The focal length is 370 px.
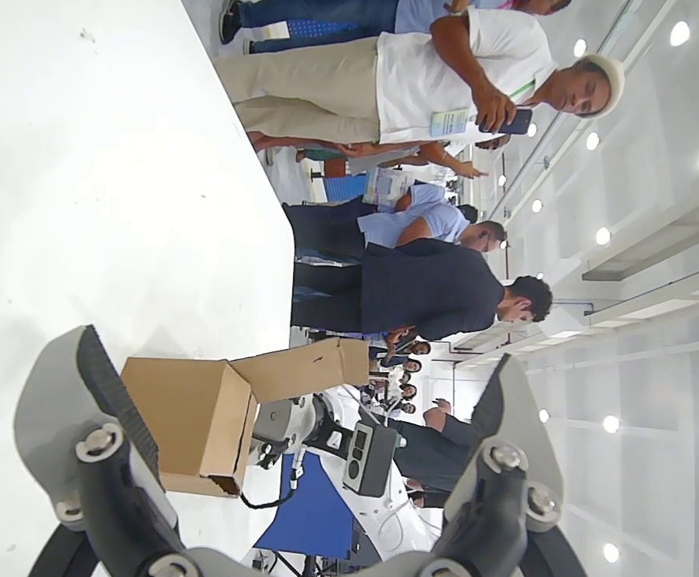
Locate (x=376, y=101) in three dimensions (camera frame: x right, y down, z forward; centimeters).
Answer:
(9.7, -69.9, 150.9)

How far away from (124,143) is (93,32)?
0.066 meters

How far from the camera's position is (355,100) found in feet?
5.036

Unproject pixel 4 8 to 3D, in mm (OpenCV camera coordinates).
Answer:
(-168, -140, 167)

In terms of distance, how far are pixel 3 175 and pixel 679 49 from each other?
5.633 metres

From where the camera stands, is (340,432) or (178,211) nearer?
(178,211)

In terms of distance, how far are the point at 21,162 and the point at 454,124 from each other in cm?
152.1

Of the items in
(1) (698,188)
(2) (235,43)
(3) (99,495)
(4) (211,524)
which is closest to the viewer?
(3) (99,495)

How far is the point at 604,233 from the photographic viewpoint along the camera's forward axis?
514.0cm

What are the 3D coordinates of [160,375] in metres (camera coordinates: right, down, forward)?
(-0.137, 0.062, 0.251)

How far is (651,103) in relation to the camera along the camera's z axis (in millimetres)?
4414

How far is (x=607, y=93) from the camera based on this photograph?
1322 millimetres

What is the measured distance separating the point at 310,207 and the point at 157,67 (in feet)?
8.216

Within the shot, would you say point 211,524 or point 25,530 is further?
point 211,524

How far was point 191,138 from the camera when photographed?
367mm

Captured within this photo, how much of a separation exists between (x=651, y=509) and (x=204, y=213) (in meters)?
6.656

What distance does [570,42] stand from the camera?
4662 mm

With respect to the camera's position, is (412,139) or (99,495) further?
(412,139)

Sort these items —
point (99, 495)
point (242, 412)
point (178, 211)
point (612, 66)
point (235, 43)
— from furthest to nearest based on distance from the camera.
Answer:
1. point (235, 43)
2. point (612, 66)
3. point (178, 211)
4. point (242, 412)
5. point (99, 495)

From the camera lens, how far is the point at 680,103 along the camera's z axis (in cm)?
409.0

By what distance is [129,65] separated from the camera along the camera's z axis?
0.891 ft

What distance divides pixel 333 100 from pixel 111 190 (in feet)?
4.854

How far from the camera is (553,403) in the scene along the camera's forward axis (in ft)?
20.496
